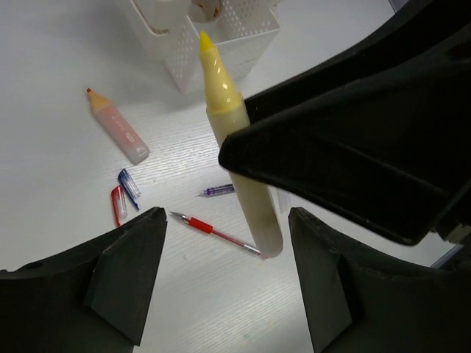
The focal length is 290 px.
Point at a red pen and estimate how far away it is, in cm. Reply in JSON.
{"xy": [214, 229], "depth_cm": 35.3}
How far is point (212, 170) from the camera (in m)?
0.38
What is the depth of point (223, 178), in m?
0.38
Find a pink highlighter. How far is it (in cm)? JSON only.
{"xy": [118, 129], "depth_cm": 33.1}
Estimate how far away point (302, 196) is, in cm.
10.6
